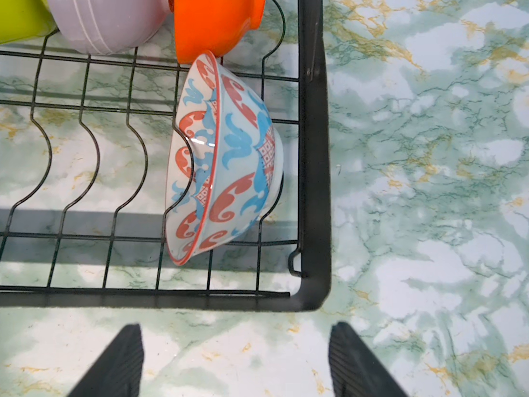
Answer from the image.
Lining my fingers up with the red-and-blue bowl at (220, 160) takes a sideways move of 4 mm left.
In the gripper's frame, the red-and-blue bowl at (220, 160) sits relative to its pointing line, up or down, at 20 mm up.
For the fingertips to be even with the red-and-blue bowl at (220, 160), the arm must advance 71 mm.
